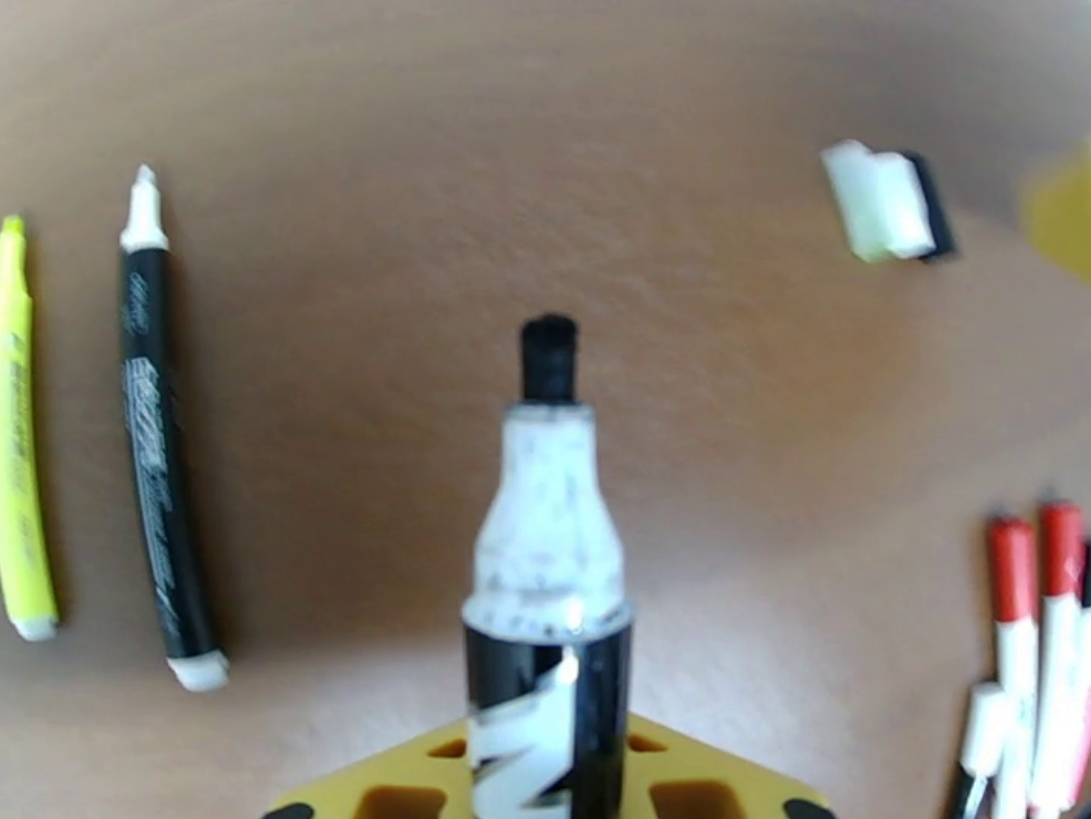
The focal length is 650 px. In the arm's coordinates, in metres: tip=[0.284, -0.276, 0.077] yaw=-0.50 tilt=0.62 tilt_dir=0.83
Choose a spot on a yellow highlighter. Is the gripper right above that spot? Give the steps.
Yellow highlighter: pixel (29, 602)
Spot straight below the gripper: (516, 634)
Error right in the image: about -0.134 m
Error up in the image: about 0.001 m
Image right, in the arm's axes = (cos(yaw), sin(yaw)) = (cos(-0.50), sin(-0.50)) = (0.878, -0.479)
Image up, in the arm's axes = (-sin(yaw), cos(yaw)) = (0.479, 0.878)
Move = error right * image right + error up * image up = -0.134 * (0.878, -0.479) + 0.001 * (0.479, 0.878) = (-0.117, 0.065) m
Goal = tip + move = (0.284, -0.276) + (-0.117, 0.065) = (0.167, -0.211) m
Length of the move = sqrt((-0.117)^2 + 0.065^2) = 0.134 m
Lined up (within 0.02 m)? 0.134 >= 0.02, so no
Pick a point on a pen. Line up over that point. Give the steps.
Pen: pixel (195, 657)
Spot straight below the gripper: (516, 634)
Error right in the image: about -0.080 m
Error up in the image: about -0.006 m
Image right, in the arm's axes = (cos(yaw), sin(yaw)) = (cos(-0.50), sin(-0.50)) = (0.878, -0.479)
Image up, in the arm's axes = (-sin(yaw), cos(yaw)) = (0.479, 0.878)
Move = error right * image right + error up * image up = -0.080 * (0.878, -0.479) + (-0.006) * (0.479, 0.878) = (-0.073, 0.033) m
Goal = tip + move = (0.284, -0.276) + (-0.073, 0.033) = (0.211, -0.243) m
Length of the move = sqrt((-0.073)^2 + 0.033^2) = 0.080 m
Already lined up (within 0.02 m)? 0.080 >= 0.02, so no
